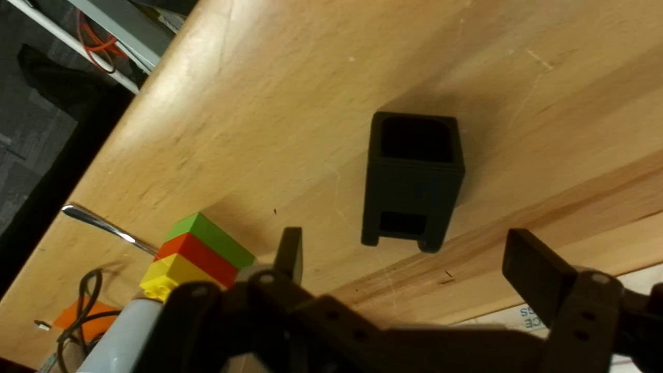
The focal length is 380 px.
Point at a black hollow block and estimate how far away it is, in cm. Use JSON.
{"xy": [415, 170], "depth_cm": 17.3}
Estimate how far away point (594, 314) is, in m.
0.09
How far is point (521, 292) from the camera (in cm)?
14.7
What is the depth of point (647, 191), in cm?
21.6
